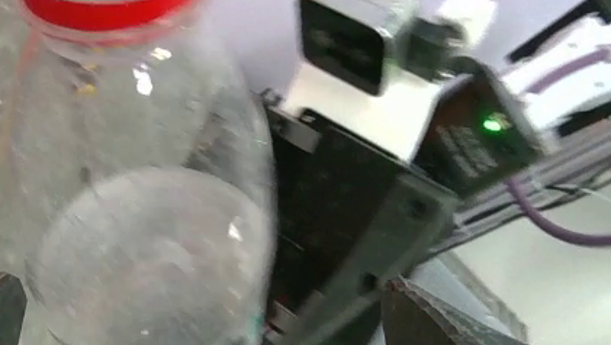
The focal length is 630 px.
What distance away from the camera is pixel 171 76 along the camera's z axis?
5.31 inches

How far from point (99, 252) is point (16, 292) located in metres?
0.022

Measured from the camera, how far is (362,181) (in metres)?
0.254

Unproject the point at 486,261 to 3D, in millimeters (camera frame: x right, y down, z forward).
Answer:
(291, 147, 1055)

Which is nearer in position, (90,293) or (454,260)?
(90,293)

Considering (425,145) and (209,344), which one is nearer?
(209,344)

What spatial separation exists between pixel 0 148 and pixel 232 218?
37.1cm

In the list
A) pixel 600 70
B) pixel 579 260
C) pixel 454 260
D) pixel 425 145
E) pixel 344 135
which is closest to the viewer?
pixel 344 135

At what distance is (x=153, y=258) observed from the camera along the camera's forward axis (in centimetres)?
14.8

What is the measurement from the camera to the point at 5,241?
0.419 meters

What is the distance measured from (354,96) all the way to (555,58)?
10.10 inches

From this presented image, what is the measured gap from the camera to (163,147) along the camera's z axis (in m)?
0.140

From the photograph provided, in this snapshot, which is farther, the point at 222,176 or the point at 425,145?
the point at 425,145

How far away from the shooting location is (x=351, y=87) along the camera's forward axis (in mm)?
265

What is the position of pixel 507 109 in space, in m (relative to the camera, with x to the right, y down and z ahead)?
(0.089, -0.028, 0.298)

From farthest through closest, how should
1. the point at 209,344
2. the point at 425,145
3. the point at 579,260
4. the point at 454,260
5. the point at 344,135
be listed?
the point at 579,260 → the point at 454,260 → the point at 425,145 → the point at 344,135 → the point at 209,344

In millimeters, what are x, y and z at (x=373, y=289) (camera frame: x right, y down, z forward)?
(24, 43, 234)

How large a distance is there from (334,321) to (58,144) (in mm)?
128

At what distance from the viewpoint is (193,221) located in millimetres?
150

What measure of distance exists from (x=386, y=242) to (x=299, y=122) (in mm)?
67

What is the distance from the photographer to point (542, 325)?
3.771ft

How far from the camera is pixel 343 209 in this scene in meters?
0.258

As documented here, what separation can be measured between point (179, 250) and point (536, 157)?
206 millimetres
